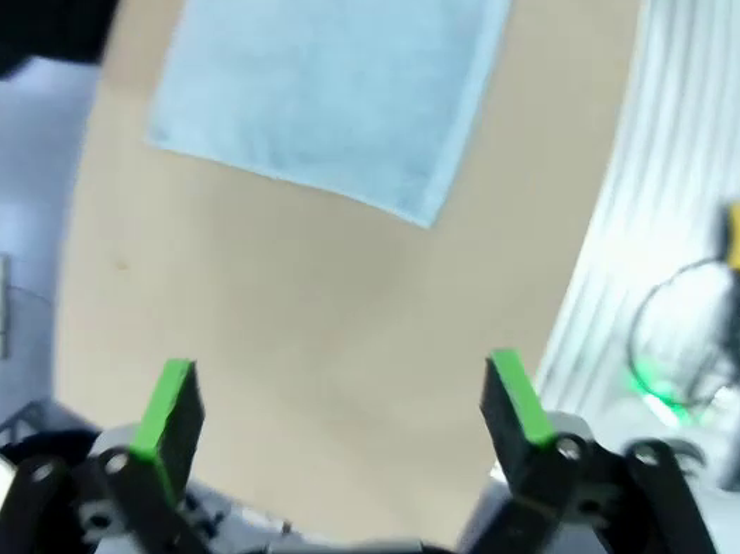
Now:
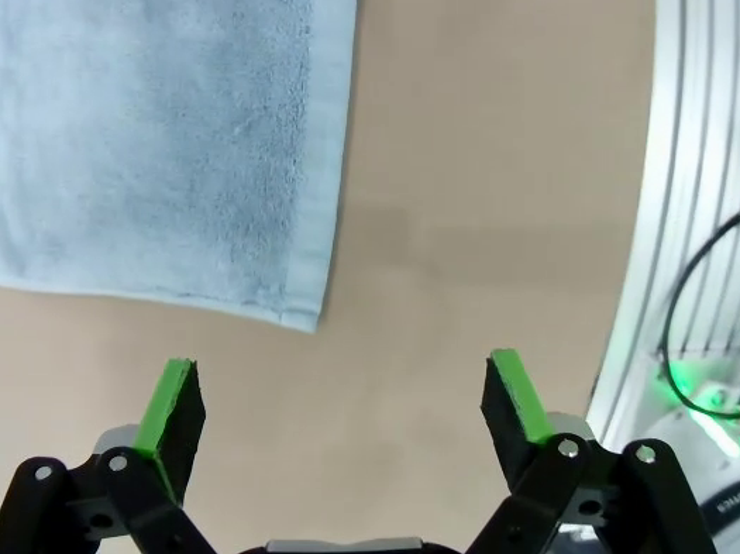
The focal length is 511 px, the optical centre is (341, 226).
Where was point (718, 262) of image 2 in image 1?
[678, 293]
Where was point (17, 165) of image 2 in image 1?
[298, 114]
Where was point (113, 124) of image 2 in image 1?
[360, 108]
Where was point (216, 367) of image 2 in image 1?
[372, 240]
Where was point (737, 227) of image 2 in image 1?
[696, 270]
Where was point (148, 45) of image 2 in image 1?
[387, 78]
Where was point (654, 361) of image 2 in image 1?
[625, 354]
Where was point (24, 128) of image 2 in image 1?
[308, 97]
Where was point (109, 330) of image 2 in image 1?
[319, 210]
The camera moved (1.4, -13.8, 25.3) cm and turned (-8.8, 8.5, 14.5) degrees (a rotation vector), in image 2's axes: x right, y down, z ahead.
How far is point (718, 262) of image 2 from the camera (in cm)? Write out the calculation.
Same point in image 1: (678, 293)
Lens distortion: too large to triangulate
Depth ≈ 36.5 cm
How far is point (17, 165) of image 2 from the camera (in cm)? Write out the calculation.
Same point in image 1: (298, 114)
Lens distortion: too large to triangulate
Depth ≈ 23.2 cm
